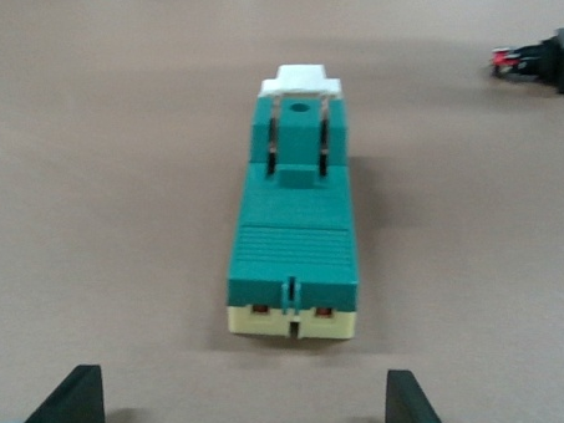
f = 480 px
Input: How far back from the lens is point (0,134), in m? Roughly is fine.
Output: 0.29 m
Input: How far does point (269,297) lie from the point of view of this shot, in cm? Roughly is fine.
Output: 16 cm
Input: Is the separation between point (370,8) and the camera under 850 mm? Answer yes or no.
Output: yes
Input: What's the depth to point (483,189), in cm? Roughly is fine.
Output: 25 cm
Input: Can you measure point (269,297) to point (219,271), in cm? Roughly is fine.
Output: 4 cm
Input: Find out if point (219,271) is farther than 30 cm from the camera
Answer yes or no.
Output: no
